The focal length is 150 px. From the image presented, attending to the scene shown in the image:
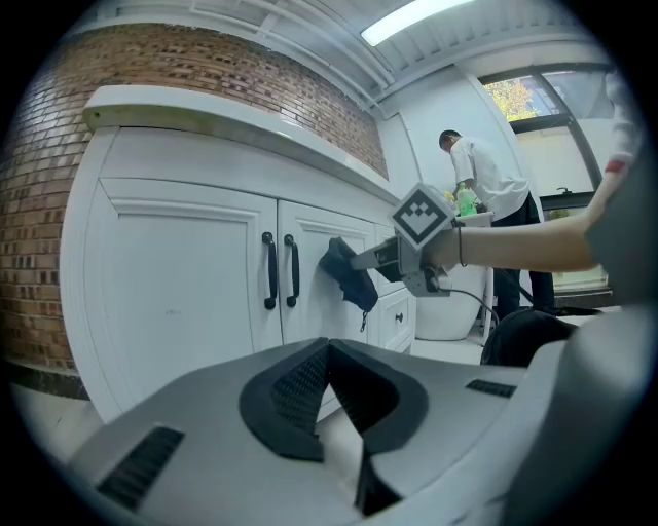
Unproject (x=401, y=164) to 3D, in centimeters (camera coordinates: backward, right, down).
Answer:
(-157.3, 86.6, -113.0)

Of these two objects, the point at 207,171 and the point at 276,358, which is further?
the point at 207,171

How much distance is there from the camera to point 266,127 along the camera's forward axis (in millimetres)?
199

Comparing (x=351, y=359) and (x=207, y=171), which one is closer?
(x=351, y=359)

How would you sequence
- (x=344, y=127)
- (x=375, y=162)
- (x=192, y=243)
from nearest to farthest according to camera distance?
(x=192, y=243) < (x=344, y=127) < (x=375, y=162)

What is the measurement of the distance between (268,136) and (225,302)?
27.9cm

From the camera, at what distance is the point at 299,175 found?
29.1 centimetres

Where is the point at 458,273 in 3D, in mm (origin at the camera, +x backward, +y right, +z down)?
(-800, 807, 87)

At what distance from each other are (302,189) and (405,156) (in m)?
1.90

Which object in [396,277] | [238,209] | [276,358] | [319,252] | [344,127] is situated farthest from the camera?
[344,127]

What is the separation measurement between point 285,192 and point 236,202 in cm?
9.2

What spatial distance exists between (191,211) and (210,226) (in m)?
0.04

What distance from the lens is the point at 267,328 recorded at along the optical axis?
23.5cm

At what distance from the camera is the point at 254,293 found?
0.23 metres

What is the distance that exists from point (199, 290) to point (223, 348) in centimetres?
9.4

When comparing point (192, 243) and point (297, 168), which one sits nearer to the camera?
point (192, 243)

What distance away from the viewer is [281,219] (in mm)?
264

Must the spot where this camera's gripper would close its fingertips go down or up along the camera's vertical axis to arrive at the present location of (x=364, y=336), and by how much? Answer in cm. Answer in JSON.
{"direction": "down", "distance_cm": 16.0}

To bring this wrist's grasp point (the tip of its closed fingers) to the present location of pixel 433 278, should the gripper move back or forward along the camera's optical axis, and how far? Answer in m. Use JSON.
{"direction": "forward", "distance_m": 0.090}

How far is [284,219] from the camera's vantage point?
26.8cm

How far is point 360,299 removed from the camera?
0.989ft

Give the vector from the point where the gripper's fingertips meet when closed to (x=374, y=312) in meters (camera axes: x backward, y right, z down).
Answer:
(-0.323, 0.128, 0.103)

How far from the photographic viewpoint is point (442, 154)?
125.3 centimetres

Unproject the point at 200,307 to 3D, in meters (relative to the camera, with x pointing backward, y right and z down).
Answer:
(-0.175, -0.177, 0.067)

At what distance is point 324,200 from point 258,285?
22.3cm

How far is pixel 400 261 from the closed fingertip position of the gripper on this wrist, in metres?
0.15

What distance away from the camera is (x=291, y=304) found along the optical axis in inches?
10.22
